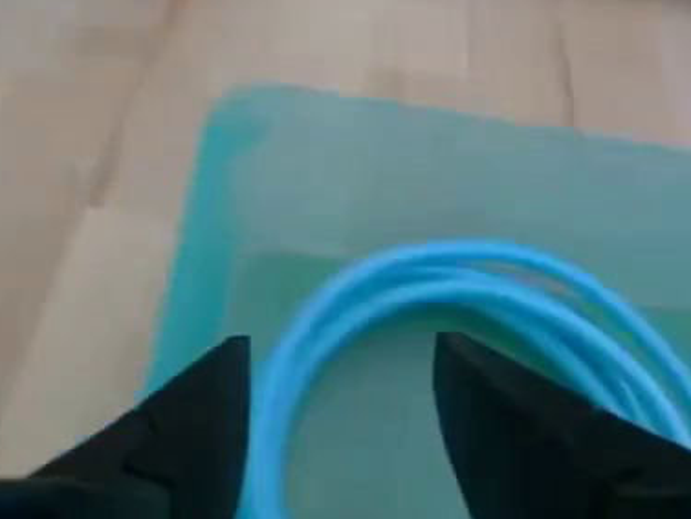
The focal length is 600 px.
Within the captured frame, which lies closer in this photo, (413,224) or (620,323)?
(620,323)

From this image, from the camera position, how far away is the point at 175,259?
19.5 cm

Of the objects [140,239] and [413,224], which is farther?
[413,224]

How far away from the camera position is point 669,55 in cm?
29.9

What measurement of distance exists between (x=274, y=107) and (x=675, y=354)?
6.51 inches

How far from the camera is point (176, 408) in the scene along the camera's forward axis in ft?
0.238

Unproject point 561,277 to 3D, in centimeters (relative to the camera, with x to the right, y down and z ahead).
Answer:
(6.8, 0.6, 19.8)

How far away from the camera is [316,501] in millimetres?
164

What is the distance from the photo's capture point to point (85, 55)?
237 mm

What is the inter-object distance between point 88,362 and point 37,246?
46 millimetres

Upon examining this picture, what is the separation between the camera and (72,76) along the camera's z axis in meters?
0.230

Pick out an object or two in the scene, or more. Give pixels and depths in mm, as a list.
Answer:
- coil (464, 305): 196 mm

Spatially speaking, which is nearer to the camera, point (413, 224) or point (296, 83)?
point (413, 224)

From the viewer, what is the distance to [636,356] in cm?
20.4

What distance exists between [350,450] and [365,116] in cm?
13.4

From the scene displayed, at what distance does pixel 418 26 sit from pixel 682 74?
0.125 m

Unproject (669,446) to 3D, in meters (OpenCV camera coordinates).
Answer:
(0.035, 0.020, 0.069)

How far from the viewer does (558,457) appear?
6.9cm
